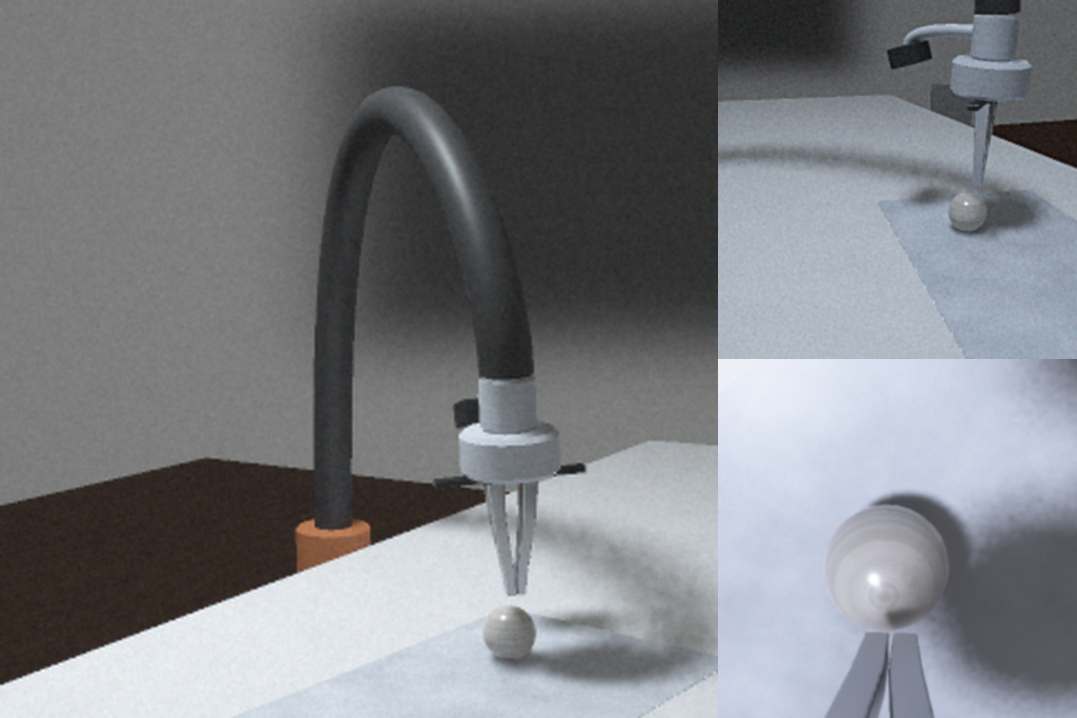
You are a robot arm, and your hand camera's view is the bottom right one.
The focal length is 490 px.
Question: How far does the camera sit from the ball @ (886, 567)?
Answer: The camera is separated from the ball @ (886, 567) by 161 millimetres.

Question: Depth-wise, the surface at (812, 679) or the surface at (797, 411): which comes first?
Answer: Depth-wise, of the surface at (812, 679) and the surface at (797, 411), the nearer is the surface at (797, 411).

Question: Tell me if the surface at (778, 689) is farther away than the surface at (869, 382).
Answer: Yes.

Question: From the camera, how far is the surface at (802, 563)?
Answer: The surface at (802, 563) lies at roughly 210 millimetres from the camera.

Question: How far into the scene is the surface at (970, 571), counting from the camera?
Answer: From the look of it, the surface at (970, 571) is 210 millimetres from the camera.

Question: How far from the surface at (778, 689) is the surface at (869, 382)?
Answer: The 3D distance between the surface at (869, 382) and the surface at (778, 689) comes to 144 millimetres.

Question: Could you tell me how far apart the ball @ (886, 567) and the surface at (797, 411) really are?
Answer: The actual distance between the ball @ (886, 567) and the surface at (797, 411) is close to 73 millimetres.

